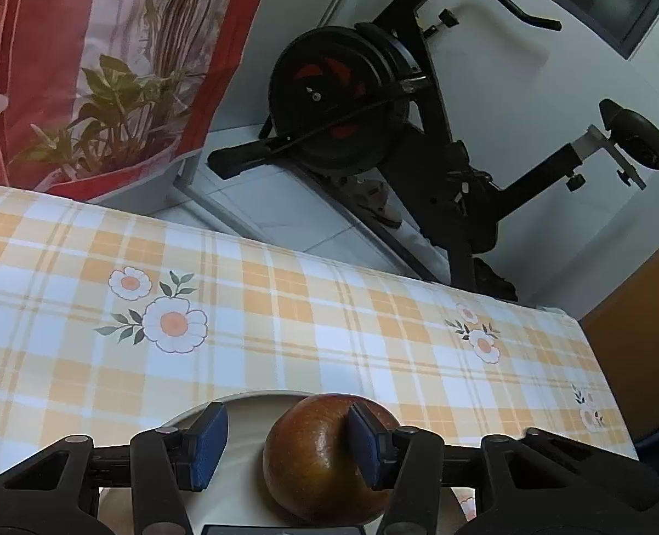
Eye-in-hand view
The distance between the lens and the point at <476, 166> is 127 centimeters.
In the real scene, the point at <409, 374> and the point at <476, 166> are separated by 115 centimeters, point to point.
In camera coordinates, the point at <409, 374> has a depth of 29 centimeters.
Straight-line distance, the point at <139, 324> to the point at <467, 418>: 24 centimeters.
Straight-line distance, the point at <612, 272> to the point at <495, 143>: 55 centimeters.
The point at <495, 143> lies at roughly 121 centimeters from the camera.
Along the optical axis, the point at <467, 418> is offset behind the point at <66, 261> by 7 centimeters.
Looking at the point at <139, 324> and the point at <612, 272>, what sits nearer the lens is the point at <139, 324>.
